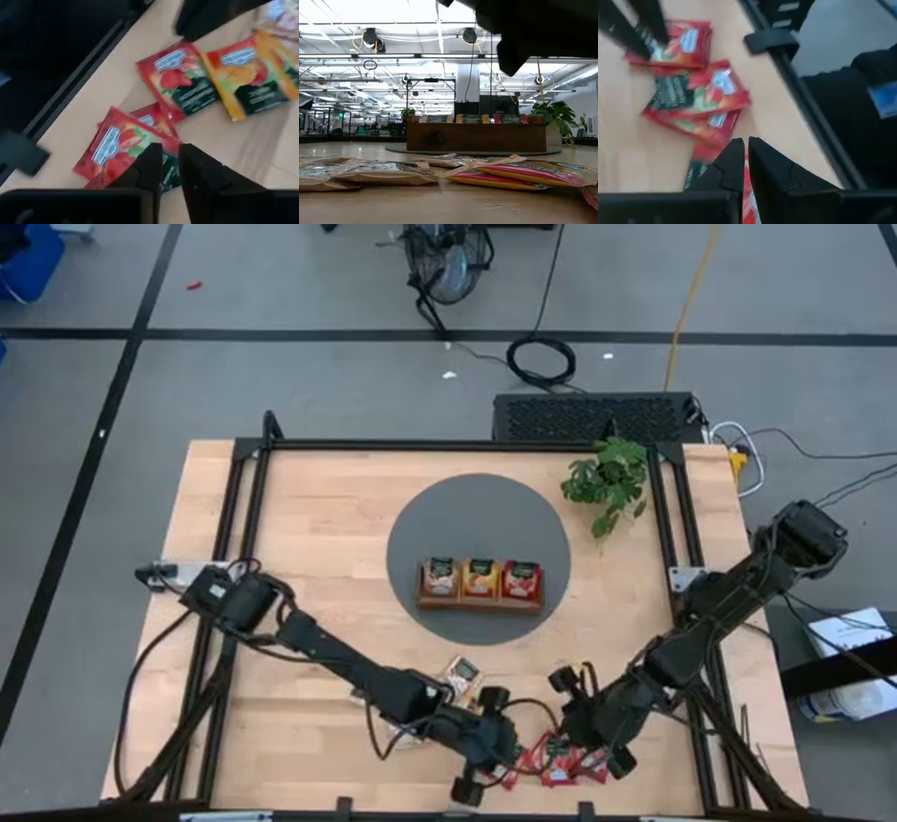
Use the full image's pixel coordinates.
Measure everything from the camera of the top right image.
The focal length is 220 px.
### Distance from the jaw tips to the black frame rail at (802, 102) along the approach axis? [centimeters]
Still 9.7 centimeters.

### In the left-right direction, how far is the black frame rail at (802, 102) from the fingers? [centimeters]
6.3 centimeters to the right, more or less.

